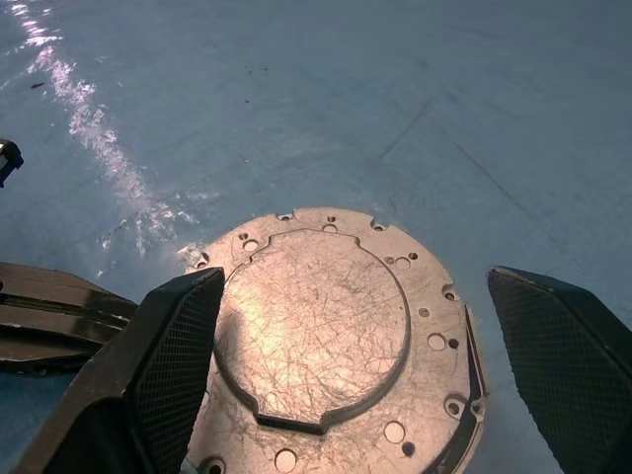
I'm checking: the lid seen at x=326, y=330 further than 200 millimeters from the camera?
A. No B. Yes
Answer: A.
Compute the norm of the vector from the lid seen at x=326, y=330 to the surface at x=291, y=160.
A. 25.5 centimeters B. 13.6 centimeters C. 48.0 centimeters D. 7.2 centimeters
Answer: B.
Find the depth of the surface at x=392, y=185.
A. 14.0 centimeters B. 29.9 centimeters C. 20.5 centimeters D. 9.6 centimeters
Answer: C.
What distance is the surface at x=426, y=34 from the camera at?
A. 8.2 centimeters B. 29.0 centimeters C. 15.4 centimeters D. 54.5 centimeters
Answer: B.
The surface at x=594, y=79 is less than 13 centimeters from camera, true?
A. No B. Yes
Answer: A.
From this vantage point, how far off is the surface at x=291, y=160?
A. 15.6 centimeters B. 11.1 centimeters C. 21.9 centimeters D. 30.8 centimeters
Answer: C.
